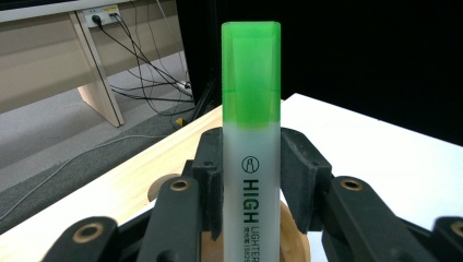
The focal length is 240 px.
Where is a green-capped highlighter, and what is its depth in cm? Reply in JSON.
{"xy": [249, 37], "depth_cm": 8.5}
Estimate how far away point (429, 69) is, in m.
0.64
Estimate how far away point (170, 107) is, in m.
1.87
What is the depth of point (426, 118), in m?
0.70
